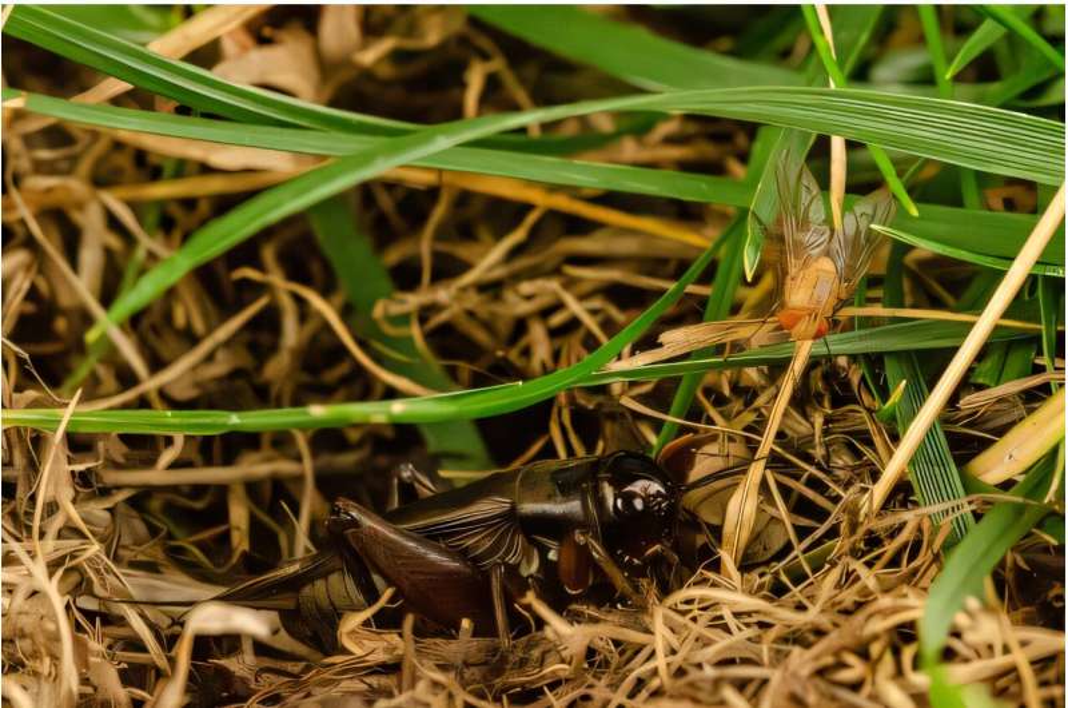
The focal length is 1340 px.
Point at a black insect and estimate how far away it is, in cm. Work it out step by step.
Location: (481, 548)
Opposite edges: (220, 596), (677, 504)
Apparent span = sqrt((677 - 220)**2 + (596 - 504)**2) = 466 px
Real span ~ 2.2 cm
Depth = focal length * real span / apparent span = 1340 * 2.2 / 466 = 6.3 cm
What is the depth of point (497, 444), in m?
0.076
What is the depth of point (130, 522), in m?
0.070
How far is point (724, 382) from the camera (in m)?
0.067
